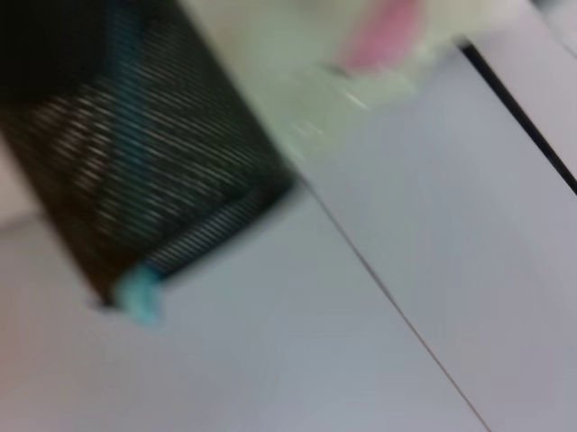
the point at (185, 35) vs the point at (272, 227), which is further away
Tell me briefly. Looks like the point at (272, 227).
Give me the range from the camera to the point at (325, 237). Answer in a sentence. The point at (325, 237) sits about 46.7 cm away.
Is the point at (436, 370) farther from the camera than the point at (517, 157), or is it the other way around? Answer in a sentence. The point at (517, 157) is the farther one.
